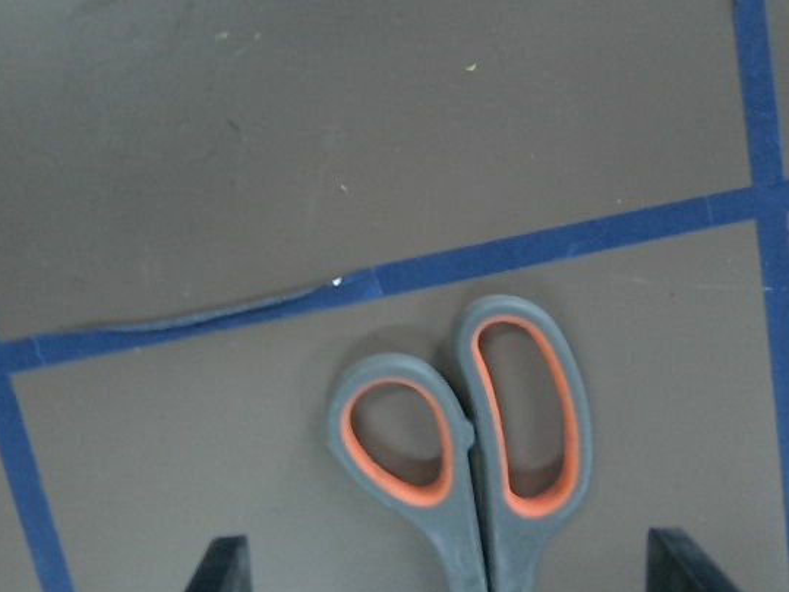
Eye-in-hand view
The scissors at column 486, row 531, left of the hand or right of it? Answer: Confirmed: right.
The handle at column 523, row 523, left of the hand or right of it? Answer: Confirmed: right.
